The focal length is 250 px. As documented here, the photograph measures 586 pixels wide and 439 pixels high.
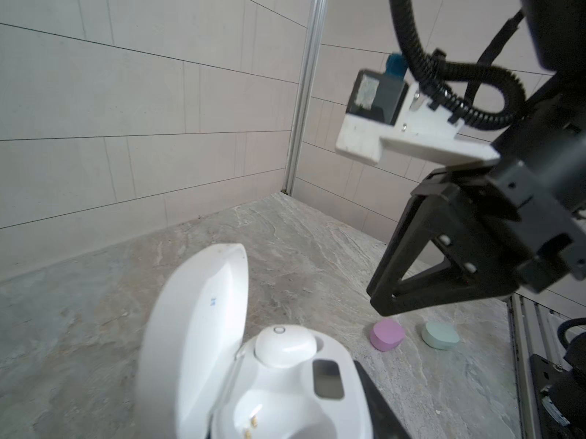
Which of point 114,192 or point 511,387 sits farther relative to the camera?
point 114,192

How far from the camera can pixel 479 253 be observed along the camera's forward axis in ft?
0.450

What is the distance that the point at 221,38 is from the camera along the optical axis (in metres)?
0.552

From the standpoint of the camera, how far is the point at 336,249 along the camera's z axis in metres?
0.642

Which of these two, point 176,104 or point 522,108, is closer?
point 522,108

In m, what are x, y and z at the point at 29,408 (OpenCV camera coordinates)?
(-0.289, 0.193, 0.256)

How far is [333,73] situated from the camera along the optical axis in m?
0.755

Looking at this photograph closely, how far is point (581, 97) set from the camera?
13.0 centimetres

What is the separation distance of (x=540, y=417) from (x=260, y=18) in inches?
34.45

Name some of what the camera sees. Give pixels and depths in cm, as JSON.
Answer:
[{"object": "empty socket", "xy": [253, 418], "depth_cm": 6.2}, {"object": "charging case", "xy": [287, 391], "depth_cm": 6.8}, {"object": "seated earbud", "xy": [284, 344], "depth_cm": 8.2}]

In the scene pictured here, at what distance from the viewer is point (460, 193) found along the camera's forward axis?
5.35 inches

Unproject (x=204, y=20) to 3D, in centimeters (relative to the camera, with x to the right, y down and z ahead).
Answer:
(-17.5, -37.0, 51.1)

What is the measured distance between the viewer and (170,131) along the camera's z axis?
0.538 metres

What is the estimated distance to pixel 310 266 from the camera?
557 mm

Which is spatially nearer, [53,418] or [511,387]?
[53,418]

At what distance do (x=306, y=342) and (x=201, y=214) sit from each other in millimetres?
661

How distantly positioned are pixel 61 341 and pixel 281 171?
0.710 meters

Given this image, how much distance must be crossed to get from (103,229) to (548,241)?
25.17 inches
